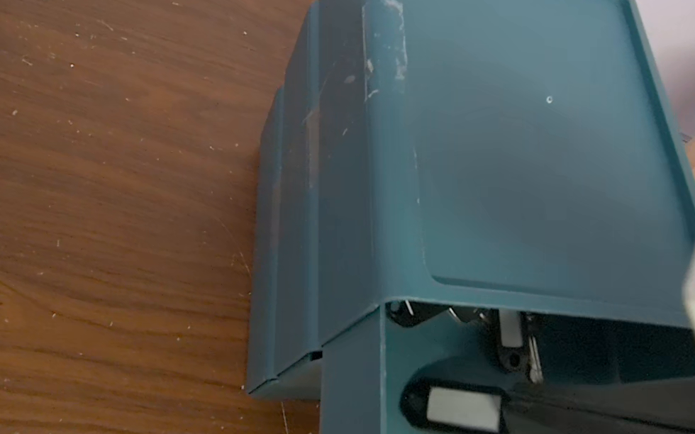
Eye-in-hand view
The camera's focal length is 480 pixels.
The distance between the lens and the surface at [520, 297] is 17 cm.
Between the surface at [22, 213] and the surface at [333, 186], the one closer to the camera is the surface at [333, 186].
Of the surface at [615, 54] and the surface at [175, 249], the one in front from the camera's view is the surface at [615, 54].
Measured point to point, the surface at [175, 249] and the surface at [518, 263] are 26 cm apart.
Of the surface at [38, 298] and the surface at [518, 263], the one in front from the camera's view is the surface at [518, 263].
